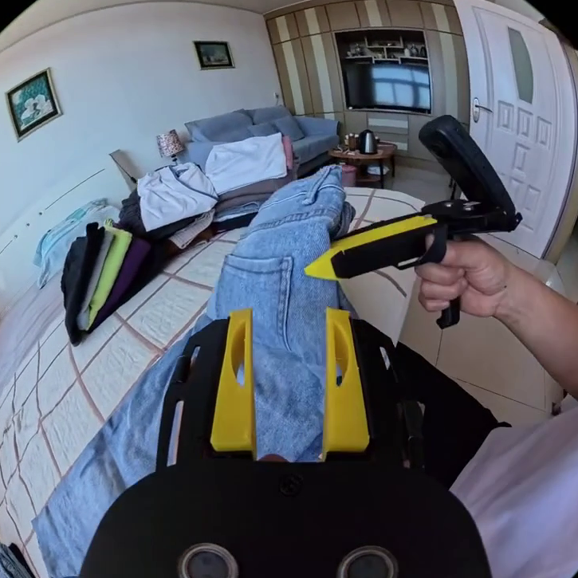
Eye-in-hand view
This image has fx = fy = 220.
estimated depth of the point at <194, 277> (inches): 22.1
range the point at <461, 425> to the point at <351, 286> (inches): 13.8
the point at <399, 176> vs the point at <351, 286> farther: point at <399, 176>
